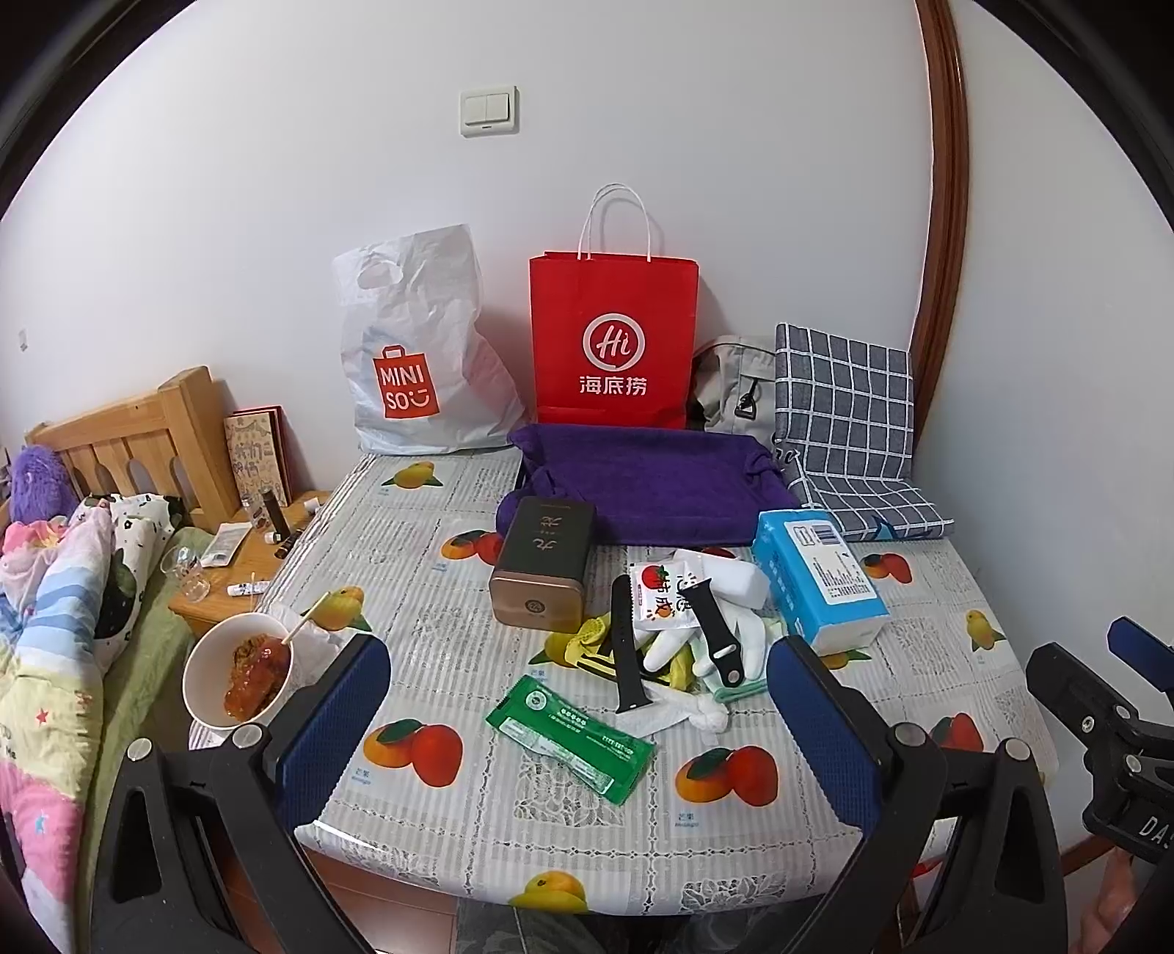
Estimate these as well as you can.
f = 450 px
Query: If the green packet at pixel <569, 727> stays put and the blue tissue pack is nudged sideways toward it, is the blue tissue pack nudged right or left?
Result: Left
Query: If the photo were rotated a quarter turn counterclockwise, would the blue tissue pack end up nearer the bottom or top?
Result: Top
